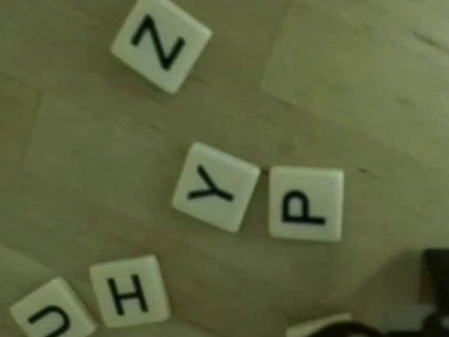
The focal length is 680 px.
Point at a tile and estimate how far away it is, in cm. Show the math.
Location: (160, 40)
Edges: (127, 18), (194, 63)
Apparent size = √((194 − 127)² + (63 − 18)²) = 81 px
Actual size ≈ 1.9 cm
Depth = focal length × actual size ÷ apparent size = 680 × 1.9 ÷ 81 = 16.0 cm
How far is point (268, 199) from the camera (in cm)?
17.7
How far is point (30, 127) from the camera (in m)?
0.179
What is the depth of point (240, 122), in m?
0.172
